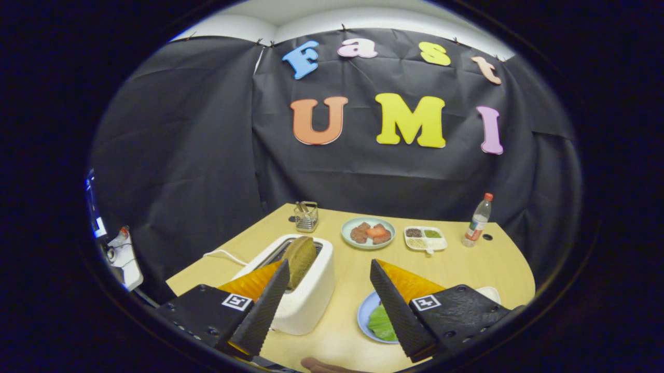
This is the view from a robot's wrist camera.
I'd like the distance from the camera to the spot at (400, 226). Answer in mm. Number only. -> 662
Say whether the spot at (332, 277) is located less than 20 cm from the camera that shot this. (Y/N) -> N
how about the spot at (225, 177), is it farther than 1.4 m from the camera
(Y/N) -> N
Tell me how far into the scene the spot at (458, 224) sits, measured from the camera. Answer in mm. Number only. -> 618
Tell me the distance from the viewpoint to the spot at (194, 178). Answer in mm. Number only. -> 553
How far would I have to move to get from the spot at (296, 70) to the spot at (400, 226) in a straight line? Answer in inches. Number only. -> 44.5
